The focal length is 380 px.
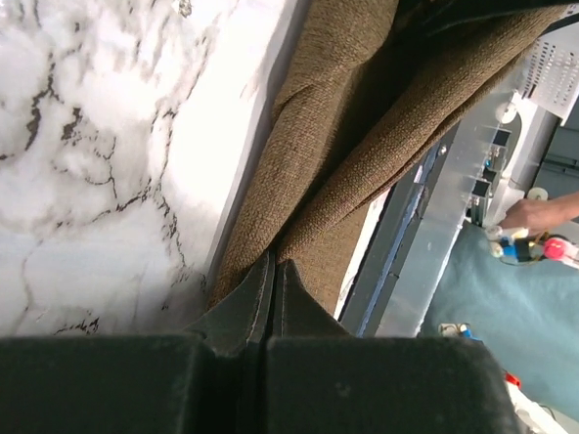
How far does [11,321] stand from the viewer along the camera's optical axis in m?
0.078

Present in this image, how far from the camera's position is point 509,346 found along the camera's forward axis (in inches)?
33.83

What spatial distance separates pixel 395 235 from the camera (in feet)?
1.113

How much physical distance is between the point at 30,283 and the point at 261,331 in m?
0.048

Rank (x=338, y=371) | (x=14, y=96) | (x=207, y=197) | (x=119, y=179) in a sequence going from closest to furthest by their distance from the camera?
(x=338, y=371) → (x=14, y=96) → (x=119, y=179) → (x=207, y=197)

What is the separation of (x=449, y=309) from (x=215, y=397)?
0.994 metres

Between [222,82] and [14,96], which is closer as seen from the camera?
[14,96]

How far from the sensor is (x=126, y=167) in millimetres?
89

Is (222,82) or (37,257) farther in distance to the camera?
(222,82)

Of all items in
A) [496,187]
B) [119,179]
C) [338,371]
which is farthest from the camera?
[496,187]

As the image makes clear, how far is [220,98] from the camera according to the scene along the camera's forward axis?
10.6 cm

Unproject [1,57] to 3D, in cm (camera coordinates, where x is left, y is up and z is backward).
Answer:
(4.7, 2.6, -6.2)

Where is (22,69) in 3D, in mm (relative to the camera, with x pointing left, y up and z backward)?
(45, 25, -65)

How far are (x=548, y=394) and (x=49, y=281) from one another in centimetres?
103.8

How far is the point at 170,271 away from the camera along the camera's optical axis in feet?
0.370

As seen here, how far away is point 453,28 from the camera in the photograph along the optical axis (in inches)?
5.56

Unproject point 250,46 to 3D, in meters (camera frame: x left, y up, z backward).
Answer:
(0.011, 0.048, -0.109)

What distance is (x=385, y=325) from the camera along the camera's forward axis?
44.0 cm

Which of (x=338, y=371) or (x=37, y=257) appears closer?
(x=338, y=371)

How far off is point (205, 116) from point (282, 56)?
0.036m

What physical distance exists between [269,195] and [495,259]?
93.2 cm

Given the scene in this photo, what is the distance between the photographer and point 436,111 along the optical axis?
13.7 centimetres

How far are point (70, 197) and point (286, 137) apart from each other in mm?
64
